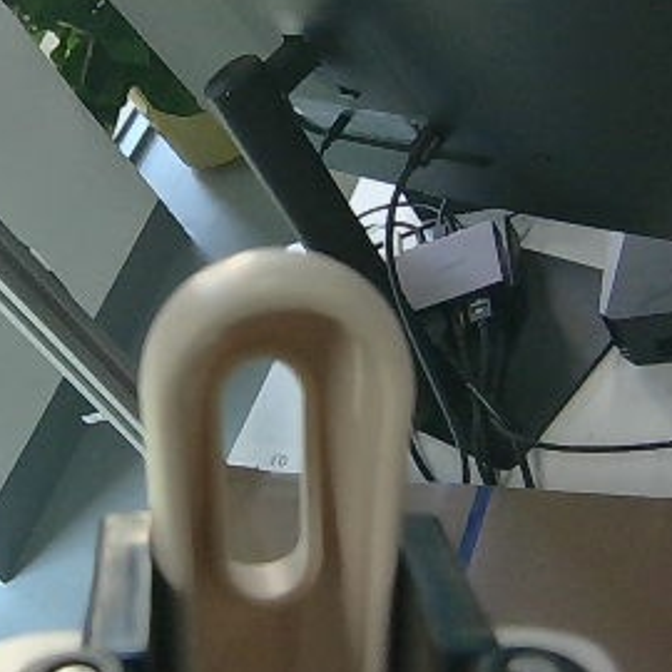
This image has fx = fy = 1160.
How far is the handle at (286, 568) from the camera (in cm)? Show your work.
Real size: about 2.9 cm
Edges: (158, 568), (394, 568)
Size in pixels = 394 - 158 = 236 px
Distance from the camera = focal length * real size / size in pixels = 1160 * 2.9 / 236 = 14.3 cm
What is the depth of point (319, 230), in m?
0.747
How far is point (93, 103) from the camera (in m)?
2.337
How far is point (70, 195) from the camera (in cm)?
217.1
